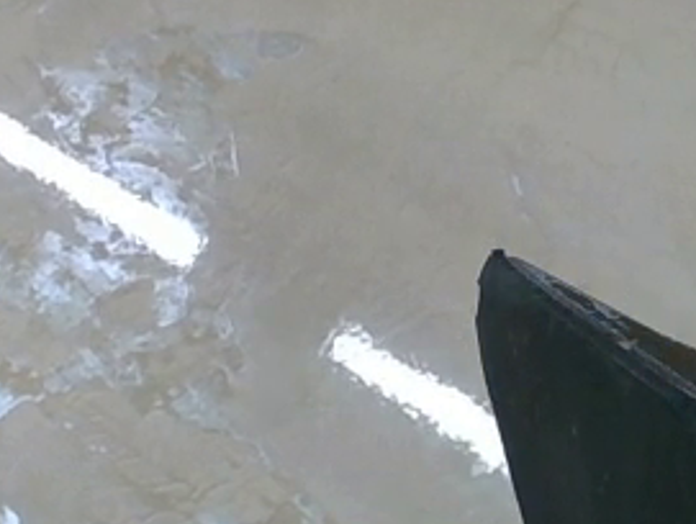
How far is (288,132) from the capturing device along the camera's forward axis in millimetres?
420

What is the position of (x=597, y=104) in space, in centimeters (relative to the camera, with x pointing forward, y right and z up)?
(42.2, 9.9, 6.4)

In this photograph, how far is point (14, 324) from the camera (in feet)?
1.311

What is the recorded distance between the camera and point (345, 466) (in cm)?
38.8

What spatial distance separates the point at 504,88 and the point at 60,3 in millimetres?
198

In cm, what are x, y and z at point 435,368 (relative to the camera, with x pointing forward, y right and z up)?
(39.7, 3.1, -3.9)

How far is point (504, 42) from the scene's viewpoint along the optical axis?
16.88 inches

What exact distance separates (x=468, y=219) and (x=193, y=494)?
0.492 ft

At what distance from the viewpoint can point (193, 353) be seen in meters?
0.397

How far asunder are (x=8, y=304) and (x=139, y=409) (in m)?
0.070

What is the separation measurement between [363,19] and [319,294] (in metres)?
0.121

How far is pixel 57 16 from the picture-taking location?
434mm

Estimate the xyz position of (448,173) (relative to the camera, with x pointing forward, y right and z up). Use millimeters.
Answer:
(415, 39, 36)

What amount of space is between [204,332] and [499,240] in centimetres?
12.1

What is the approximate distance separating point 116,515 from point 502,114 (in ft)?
0.718

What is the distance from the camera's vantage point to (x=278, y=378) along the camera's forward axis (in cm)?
39.5

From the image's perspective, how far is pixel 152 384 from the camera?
395 millimetres

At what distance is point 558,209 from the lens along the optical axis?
411mm
